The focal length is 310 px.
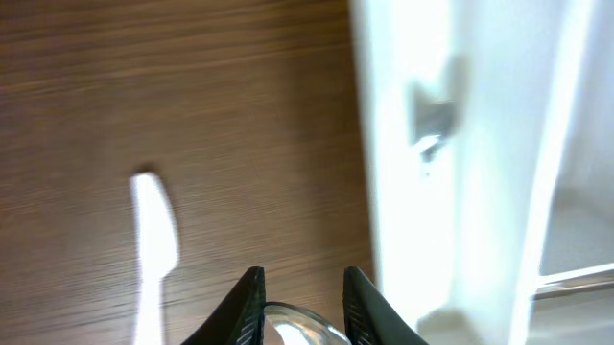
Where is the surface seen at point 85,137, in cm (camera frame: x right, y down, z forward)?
(-12.8, -2.1, 17.9)

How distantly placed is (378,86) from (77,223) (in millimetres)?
209

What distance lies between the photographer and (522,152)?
0.214 m

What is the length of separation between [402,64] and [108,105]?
0.555ft

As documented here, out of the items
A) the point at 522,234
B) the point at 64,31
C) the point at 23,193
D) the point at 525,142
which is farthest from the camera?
the point at 522,234

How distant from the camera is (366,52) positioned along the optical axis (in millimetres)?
177

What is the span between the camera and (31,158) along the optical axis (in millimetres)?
180

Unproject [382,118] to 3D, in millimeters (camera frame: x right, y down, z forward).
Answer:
(47, -34, 194)

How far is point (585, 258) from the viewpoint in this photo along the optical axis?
0.260m

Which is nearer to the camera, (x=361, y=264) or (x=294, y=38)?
(x=294, y=38)

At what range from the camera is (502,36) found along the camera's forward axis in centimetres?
18.1

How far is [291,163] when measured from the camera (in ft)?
0.655

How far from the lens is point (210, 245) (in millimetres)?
216

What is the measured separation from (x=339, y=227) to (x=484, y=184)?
0.109 metres

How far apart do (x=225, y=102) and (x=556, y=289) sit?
0.315m

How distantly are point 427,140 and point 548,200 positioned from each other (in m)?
0.116

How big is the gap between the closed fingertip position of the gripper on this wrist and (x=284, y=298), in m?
0.161

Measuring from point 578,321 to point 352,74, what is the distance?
0.286 metres

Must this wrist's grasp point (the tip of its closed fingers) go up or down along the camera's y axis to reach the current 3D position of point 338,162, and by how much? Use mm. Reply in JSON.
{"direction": "up", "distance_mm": 41}

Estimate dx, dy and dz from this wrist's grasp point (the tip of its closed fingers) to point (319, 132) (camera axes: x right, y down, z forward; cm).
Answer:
(0.9, -5.9, 9.9)

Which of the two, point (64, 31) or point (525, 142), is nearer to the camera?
point (64, 31)

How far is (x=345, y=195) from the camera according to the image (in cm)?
21.3

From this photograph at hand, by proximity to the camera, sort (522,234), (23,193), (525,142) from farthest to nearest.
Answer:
1. (522,234)
2. (525,142)
3. (23,193)

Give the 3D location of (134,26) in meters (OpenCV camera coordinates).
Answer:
(-0.089, -0.076, 0.160)

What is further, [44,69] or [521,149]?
[521,149]

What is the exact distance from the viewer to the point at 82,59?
163mm

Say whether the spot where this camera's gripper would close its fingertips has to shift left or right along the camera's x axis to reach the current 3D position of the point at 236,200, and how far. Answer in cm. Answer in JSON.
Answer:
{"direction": "left", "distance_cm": 4.6}
